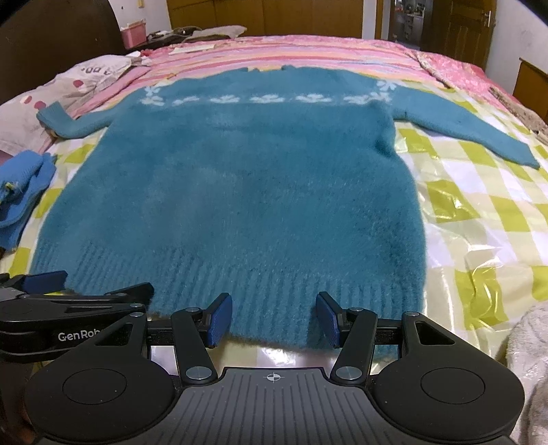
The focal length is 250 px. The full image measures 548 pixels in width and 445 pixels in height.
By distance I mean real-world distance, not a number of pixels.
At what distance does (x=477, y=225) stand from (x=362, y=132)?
0.566ft

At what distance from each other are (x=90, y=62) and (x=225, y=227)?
3.108ft

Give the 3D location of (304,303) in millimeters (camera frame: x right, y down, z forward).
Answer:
(20, 46, 166)

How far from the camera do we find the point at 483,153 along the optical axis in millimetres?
275

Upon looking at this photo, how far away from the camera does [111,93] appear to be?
0.59 metres

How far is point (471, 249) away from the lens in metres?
0.18

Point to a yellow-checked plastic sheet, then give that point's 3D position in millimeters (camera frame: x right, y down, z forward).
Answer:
(480, 205), at (228, -33, 214)

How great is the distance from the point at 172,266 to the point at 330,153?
0.19m

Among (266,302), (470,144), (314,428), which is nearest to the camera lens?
(314,428)

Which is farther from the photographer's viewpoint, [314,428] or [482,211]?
[482,211]

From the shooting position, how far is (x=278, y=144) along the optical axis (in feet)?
0.90

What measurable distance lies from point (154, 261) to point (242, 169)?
0.12 meters

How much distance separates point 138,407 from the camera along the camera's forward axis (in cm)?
4.0

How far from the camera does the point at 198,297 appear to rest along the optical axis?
0.17 m

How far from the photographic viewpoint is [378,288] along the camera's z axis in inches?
6.51

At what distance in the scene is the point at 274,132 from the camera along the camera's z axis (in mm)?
291

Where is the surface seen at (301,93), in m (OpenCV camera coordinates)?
(0.043, -0.230, 0.368)

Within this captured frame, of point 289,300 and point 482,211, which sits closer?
point 289,300
